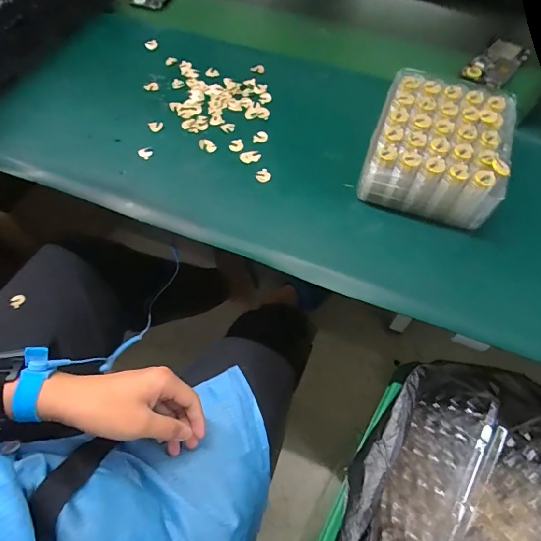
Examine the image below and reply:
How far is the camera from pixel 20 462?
37.7cm

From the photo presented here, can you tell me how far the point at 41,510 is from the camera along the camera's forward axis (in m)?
0.342

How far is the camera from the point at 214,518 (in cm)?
41.7

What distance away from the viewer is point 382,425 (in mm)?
425

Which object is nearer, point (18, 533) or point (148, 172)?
point (18, 533)

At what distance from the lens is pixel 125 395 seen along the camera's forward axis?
37.6 centimetres

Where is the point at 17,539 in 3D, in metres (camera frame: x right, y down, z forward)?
(-0.167, 0.178, 0.253)

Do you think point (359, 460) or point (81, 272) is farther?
point (81, 272)

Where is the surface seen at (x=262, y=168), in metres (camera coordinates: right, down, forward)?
(-0.010, -0.132, 0.495)

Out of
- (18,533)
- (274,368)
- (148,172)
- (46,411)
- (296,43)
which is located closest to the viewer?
(18,533)

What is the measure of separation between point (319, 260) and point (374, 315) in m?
0.730

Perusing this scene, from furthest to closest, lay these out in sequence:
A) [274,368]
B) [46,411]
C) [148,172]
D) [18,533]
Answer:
[274,368], [148,172], [46,411], [18,533]

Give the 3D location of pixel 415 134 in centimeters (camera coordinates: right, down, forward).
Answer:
(16.5, -15.5, 43.4)

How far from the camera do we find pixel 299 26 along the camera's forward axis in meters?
0.783

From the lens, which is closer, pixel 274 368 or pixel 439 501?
pixel 439 501

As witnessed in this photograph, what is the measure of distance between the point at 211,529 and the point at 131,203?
378 millimetres

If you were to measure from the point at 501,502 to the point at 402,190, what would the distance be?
1.212ft

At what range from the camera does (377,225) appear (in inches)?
18.06

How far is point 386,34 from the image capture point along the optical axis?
2.580 ft

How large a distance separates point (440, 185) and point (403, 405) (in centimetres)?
24.4

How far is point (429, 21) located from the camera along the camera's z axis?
0.757 metres

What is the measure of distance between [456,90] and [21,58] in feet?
1.942

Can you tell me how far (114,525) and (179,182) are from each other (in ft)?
1.210
